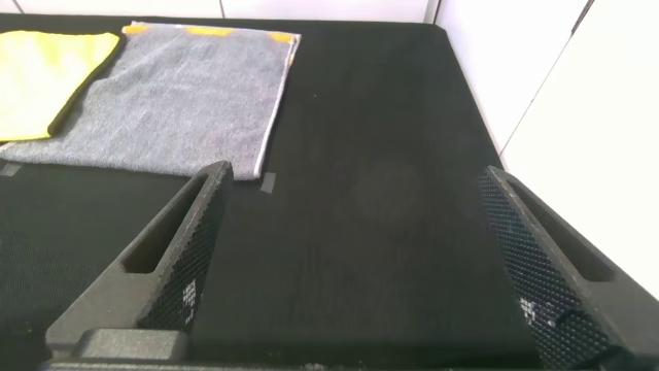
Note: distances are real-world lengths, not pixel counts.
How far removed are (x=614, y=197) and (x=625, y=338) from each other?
29.1 centimetres

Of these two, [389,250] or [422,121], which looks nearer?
[389,250]

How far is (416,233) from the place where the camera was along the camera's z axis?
0.356 m

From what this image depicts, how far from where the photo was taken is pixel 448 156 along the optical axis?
0.431 meters

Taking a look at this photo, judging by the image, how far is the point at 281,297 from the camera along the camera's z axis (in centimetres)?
31.0

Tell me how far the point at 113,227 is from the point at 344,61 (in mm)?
428

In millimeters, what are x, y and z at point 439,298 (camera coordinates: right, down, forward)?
(105, 102, 312)

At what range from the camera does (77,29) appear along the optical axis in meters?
0.615

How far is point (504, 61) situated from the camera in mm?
442

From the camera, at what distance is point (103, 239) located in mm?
344

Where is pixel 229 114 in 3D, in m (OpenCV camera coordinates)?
(-0.138, -0.105, 0.470)

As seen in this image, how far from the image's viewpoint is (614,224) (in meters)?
0.286

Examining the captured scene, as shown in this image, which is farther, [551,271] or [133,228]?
[133,228]

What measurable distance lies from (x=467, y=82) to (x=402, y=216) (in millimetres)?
310

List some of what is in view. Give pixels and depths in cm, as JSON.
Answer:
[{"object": "yellow towel", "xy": [46, 76], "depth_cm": 50.5}]

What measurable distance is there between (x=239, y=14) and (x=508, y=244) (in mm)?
704

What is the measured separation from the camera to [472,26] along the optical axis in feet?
1.737

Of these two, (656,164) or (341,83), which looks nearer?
(656,164)
